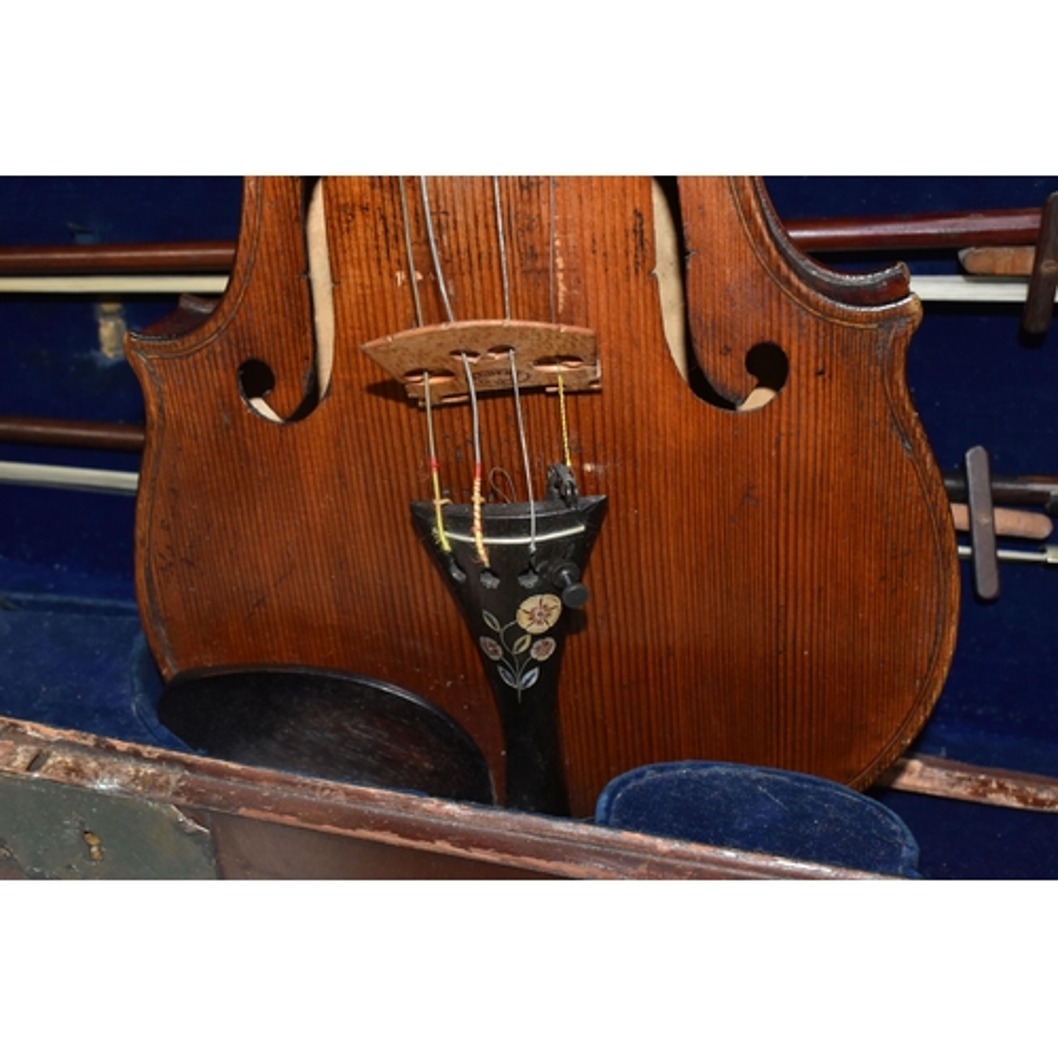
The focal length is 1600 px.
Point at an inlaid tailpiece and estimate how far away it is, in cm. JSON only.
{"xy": [521, 614], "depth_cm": 37.0}
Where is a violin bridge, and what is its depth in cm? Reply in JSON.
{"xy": [487, 358], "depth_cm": 35.4}
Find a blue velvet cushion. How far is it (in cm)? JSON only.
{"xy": [760, 815], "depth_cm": 38.3}
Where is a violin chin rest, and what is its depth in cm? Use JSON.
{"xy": [326, 731], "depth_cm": 41.1}
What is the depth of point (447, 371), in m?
0.359
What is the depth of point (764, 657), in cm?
38.4
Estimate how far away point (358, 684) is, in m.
0.401
